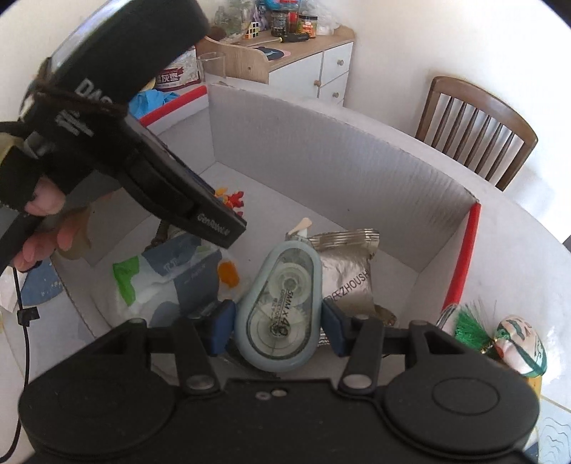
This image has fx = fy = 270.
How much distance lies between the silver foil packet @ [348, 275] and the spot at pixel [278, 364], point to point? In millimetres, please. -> 91 millimetres
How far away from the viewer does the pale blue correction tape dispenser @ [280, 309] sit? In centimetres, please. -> 13.5 centimetres
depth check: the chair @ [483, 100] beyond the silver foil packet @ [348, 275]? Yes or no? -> yes
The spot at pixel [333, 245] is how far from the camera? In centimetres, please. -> 20.7 centimetres
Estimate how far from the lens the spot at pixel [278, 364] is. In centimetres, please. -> 11.8 centimetres
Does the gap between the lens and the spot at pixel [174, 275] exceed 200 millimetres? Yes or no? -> no
